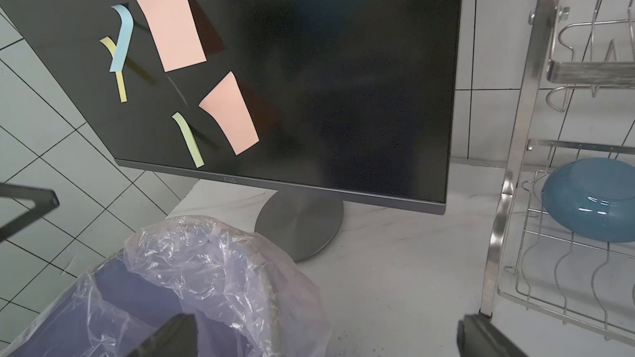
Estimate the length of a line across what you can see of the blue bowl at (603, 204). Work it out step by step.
True size ≈ 10.0 cm
Edge pixels: (595, 239), (611, 158)
Size in pixels = √((611 − 595)² + (239 − 158)²) = 83 px
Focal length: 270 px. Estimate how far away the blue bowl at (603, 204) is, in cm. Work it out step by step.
Depth = focal length × true size / size in pixels = 270 × 10.0 / 83 = 32.5 cm
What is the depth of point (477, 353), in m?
0.087
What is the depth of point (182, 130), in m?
0.401
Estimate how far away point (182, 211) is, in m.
0.747
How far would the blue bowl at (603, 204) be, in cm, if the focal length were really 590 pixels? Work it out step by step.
Depth = focal length × true size / size in pixels = 590 × 10.0 / 83 = 71.1 cm
